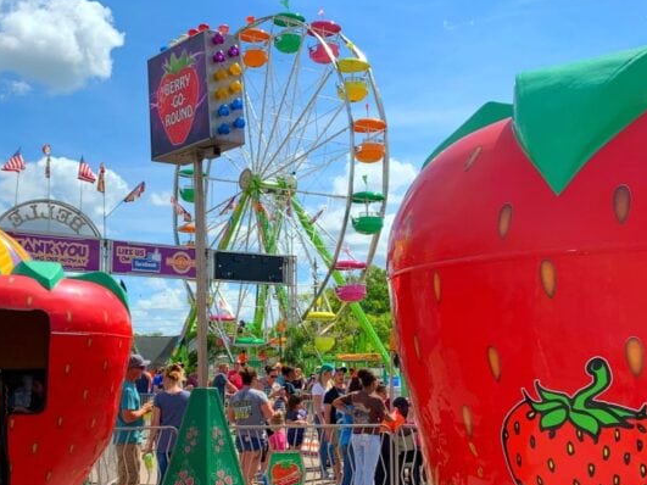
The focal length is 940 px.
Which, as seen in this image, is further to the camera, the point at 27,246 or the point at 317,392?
the point at 27,246

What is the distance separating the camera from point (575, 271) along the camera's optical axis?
1.63 meters

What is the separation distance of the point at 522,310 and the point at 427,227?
29 cm

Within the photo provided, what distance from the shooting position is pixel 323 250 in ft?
107

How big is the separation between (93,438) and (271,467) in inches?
167

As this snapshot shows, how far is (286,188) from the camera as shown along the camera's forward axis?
29.9 meters

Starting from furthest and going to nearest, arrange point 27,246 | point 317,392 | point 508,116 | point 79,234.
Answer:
1. point 79,234
2. point 27,246
3. point 317,392
4. point 508,116

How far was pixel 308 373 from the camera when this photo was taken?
1738 inches

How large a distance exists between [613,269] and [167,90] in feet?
16.7

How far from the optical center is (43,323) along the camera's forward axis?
593cm

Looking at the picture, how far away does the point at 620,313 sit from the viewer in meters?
1.59

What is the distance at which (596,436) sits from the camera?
1.64 meters

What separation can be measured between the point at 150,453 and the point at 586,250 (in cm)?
825

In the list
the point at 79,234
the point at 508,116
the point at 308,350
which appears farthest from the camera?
the point at 308,350

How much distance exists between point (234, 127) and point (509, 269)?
449 centimetres

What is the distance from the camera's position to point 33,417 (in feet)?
15.7

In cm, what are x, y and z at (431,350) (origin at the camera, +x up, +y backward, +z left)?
(-22, -189, -22)

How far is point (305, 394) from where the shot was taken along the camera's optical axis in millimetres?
15651

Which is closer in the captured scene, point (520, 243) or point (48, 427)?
point (520, 243)

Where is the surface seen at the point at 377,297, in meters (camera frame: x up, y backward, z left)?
(-3.61, -60.51, -3.48)

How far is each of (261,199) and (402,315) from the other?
93.5ft

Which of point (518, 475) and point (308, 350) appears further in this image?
point (308, 350)

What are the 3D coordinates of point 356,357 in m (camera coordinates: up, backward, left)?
(-4.54, -36.66, -1.30)
